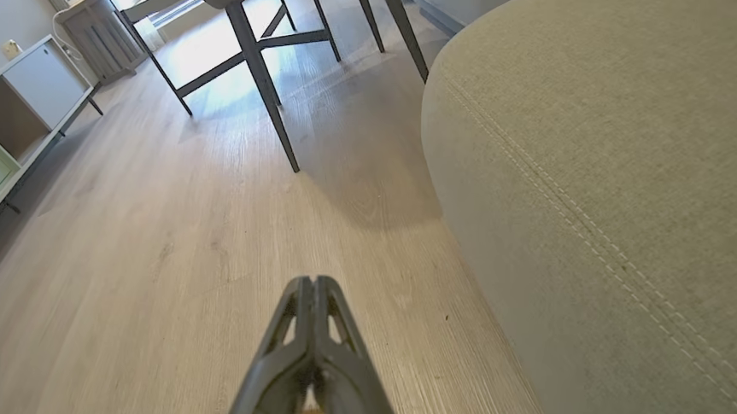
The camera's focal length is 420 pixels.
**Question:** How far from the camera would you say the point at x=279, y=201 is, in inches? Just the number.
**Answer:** 40.2

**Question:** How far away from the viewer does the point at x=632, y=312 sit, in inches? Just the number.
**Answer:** 10.1

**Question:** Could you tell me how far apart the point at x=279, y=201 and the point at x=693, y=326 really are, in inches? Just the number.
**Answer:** 34.6

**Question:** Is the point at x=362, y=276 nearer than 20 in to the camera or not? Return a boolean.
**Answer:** false

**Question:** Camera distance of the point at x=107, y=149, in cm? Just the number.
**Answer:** 191.1

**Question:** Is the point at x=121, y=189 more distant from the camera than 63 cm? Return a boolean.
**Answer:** true

